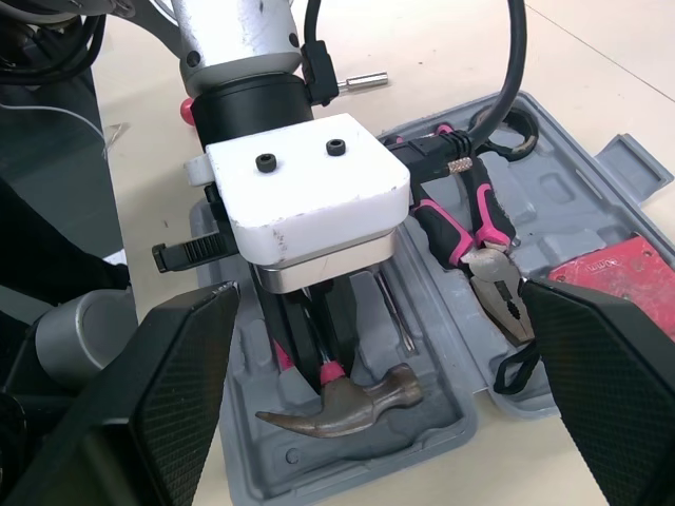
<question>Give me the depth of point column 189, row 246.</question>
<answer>The depth of point column 189, row 246 is 7.1 inches.</answer>
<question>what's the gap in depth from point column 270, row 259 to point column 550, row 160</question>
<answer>Relative to point column 270, row 259, point column 550, row 160 is further back by 6.4 inches.</answer>
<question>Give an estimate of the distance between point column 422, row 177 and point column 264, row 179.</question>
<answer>The vector from point column 422, row 177 to point column 264, row 179 has a length of 2.1 inches.</answer>
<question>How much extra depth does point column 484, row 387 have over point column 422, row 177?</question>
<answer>Taking point column 422, row 177 as the reference, point column 484, row 387 is farther away by 2.3 inches.</answer>
